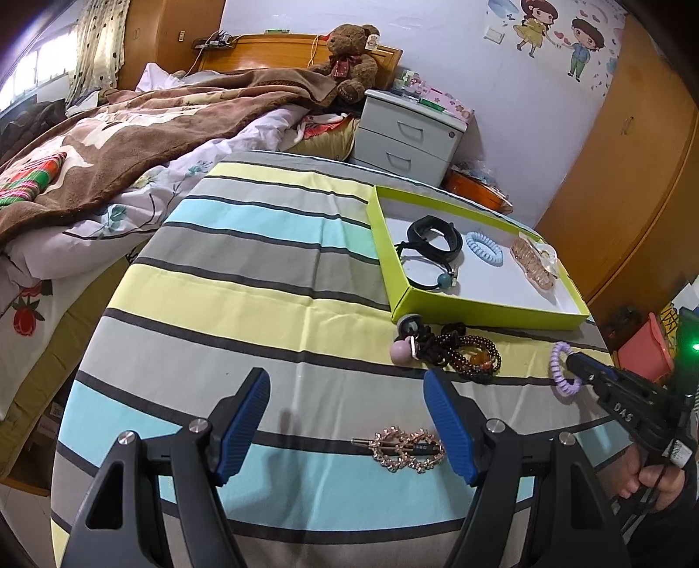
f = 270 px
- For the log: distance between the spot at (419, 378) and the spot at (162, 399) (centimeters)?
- 16 cm or so.
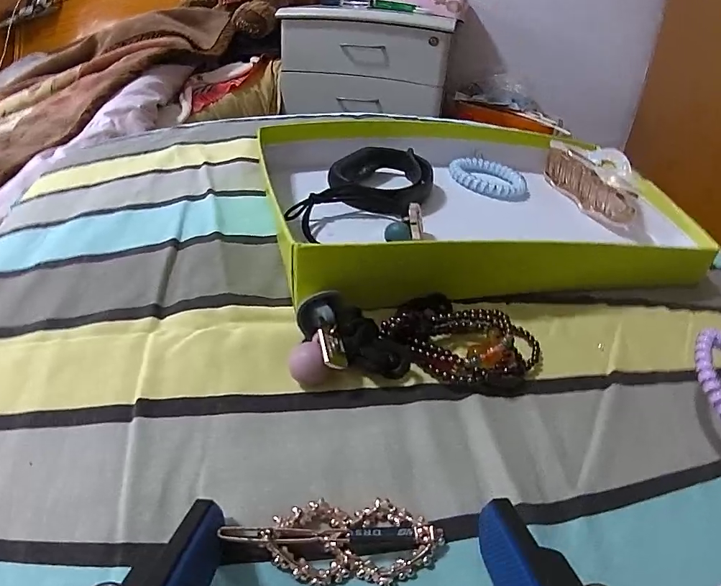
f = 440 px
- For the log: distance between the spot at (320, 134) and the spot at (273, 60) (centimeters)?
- 90 cm or so.
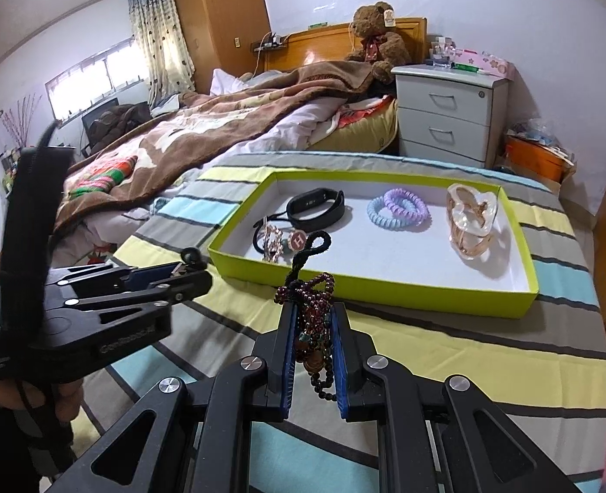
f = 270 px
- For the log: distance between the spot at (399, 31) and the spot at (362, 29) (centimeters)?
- 25 cm or so.
